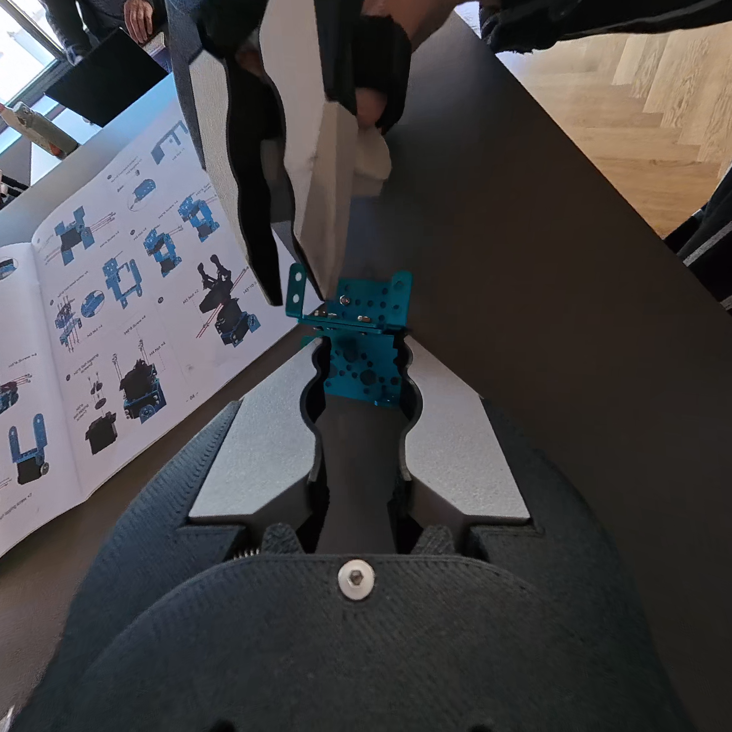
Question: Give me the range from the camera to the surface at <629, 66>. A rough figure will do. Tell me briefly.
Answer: Looks like 46 inches.

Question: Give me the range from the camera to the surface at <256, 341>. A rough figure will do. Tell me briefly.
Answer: Looks like 7 inches.

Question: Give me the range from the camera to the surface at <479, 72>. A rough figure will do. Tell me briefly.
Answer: Looks like 7 inches.

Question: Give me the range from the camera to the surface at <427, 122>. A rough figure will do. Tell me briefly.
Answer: Looks like 7 inches.

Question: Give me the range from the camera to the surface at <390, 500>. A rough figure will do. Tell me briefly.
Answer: Looks like 6 inches.

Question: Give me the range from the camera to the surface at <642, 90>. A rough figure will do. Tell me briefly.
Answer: Looks like 44 inches.

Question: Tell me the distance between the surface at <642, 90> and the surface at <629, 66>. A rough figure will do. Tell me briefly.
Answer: Roughly 5 inches in a straight line.

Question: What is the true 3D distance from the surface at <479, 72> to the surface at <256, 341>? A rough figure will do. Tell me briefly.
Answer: About 8 inches apart.

